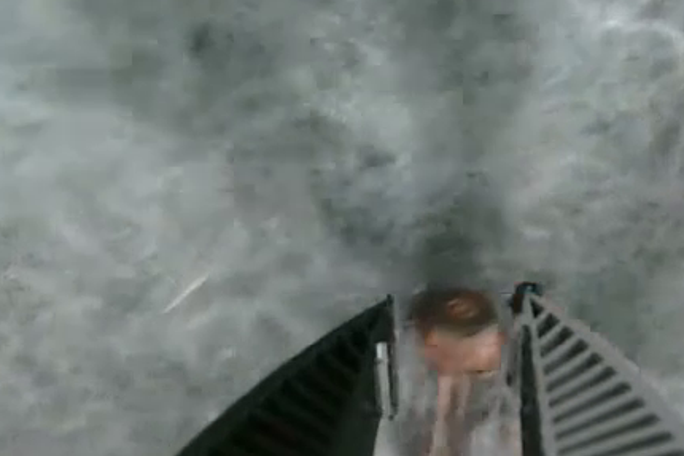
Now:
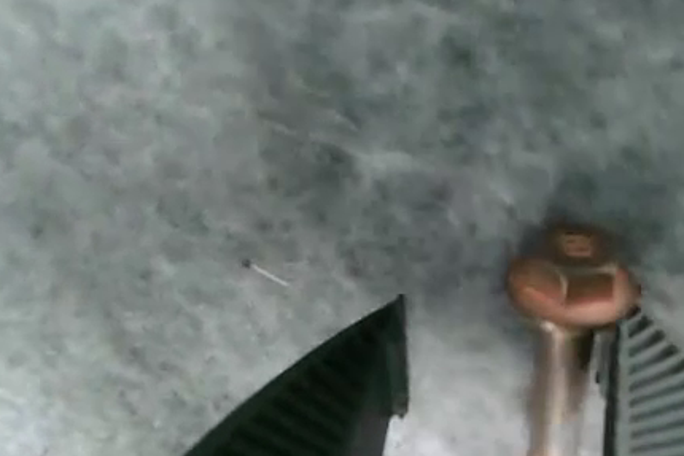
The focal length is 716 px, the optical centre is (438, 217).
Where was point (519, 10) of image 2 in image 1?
[308, 285]
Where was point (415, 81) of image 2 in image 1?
[241, 352]
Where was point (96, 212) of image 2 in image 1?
out of view
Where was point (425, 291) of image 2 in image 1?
out of view
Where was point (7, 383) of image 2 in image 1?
out of view
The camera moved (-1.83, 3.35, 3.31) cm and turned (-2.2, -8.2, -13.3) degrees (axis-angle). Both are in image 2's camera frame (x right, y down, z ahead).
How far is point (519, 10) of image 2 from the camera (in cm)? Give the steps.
In image 1: (308, 285)
Lens distortion: small
With the camera's turn undone = (308, 285) rotated by (2.2, 8.2, 13.3) degrees = (402, 237)
Disparity in y = 237 - 10 = 227 px
Pixels from centre = 237 - 217 = 20 px
Depth = (focal length * move down - pixels from centre * move ahead) / disparity = (716 * 3.35 - 20 * 3.31) / 227 = (2398.6 - 66.2) / 227 = 2332.4 / 227 = 10.3 cm
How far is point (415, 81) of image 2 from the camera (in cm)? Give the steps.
In image 1: (241, 352)
Lens distortion: small
With the camera's turn undone = (241, 352) rotated by (2.2, 8.2, 13.3) degrees = (326, 285)
Disparity in y = 285 - 81 = 204 px
Pixels from centre = 285 - 217 = 68 px
Depth = (focal length * move down - pixels from centre * move ahead) / disparity = (716 * 3.35 - 68 * 3.31) / 204 = (2398.6 - 225.08) / 204 = 2173.52 / 204 = 10.7 cm
